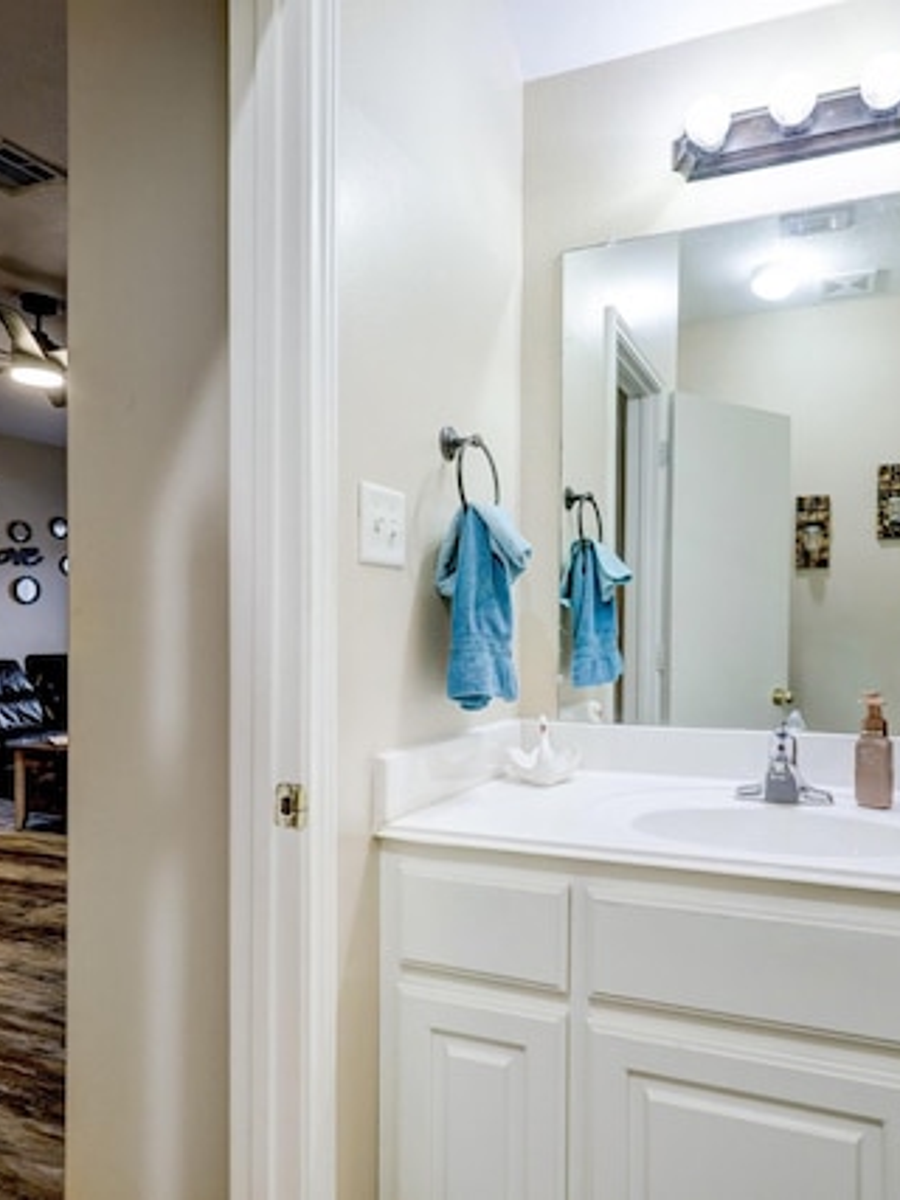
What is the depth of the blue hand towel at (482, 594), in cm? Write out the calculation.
Opposite edges: (489, 505), (468, 712)
Real size ≈ 37.2 cm
Size in the image = √((489 − 468)² + (712 − 505)²) = 208 px
Focal length ≈ 830 px
Distance from the camera = focal length × real size / size in the image = 830 × 37.2 / 208 = 148.4 cm
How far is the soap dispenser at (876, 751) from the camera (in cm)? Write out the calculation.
Opposite edges: (874, 692), (874, 809)
Real size ≈ 20.9 cm
Size in the image = 809 − 692 = 117 px
Distance from the camera = focal length × real size / size in the image = 830 × 20.9 / 117 = 148.3 cm
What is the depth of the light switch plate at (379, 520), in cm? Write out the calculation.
Opposite edges: (382, 485), (382, 567)
Real size ≈ 13.1 cm
Size in the image = 567 − 485 = 82 px
Distance from the camera = focal length × real size / size in the image = 830 × 13.1 / 82 = 132.6 cm
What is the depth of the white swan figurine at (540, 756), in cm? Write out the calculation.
Opposite edges: (505, 775), (552, 731)
Real size ≈ 12.8 cm
Size in the image = √((552 − 505)² + (775 − 731)²) = 64 px
Distance from the camera = focal length × real size / size in the image = 830 × 12.8 / 64 = 166.0 cm
